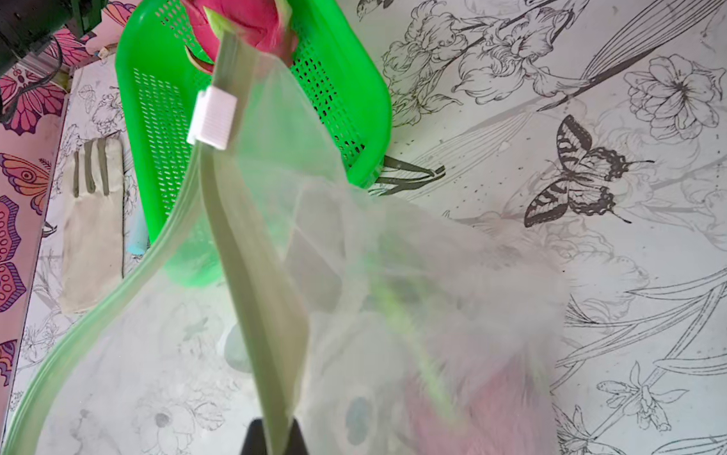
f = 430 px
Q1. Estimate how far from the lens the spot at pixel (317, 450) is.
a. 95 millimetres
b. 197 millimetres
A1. b

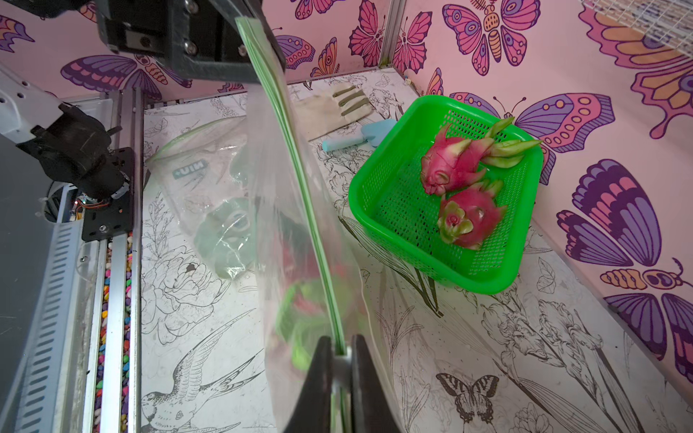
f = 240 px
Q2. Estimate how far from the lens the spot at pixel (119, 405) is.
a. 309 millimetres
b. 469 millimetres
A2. a

